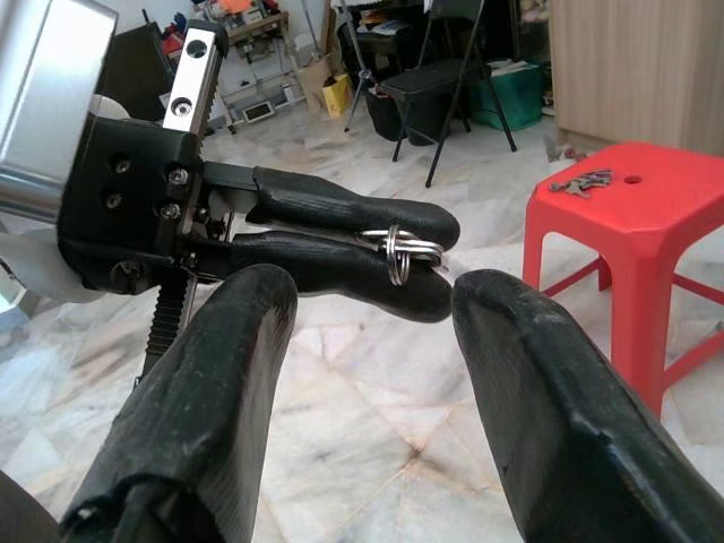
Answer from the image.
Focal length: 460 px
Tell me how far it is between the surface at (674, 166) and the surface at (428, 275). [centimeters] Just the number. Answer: 89.4
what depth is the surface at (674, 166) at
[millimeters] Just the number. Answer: 809
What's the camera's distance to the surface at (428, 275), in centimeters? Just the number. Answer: 12.8
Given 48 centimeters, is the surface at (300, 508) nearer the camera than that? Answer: no
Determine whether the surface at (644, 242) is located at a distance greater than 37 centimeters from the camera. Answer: yes
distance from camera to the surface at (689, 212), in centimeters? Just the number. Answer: 71.2
